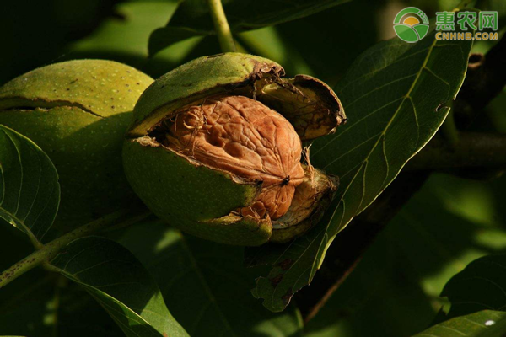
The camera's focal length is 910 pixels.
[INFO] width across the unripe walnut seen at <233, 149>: 5.1 cm
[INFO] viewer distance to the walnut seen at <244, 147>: 24.6 cm
